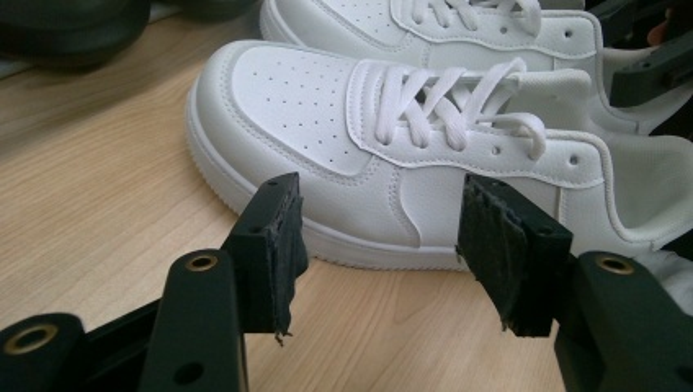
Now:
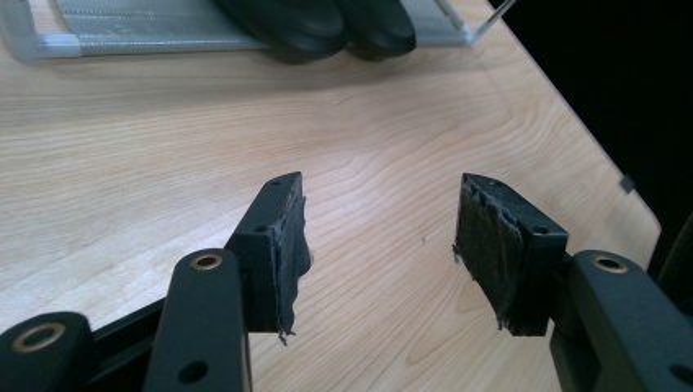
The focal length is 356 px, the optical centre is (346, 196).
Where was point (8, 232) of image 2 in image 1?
out of view
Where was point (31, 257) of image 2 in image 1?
out of view
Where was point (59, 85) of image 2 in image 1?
out of view
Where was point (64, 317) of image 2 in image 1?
on the gripper
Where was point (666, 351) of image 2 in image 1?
on the gripper
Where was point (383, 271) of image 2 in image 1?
hidden
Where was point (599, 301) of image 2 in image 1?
on the gripper
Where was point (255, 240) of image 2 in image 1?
on the gripper
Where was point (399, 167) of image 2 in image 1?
hidden
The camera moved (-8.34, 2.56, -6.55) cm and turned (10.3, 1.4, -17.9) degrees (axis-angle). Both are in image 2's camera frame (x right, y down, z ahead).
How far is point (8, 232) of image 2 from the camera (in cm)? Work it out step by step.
In image 1: out of view, so can't triangulate
Estimated depth ~ 14.1 cm
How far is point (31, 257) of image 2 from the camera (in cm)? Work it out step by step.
In image 1: out of view, so can't triangulate
Estimated depth ~ 14.1 cm
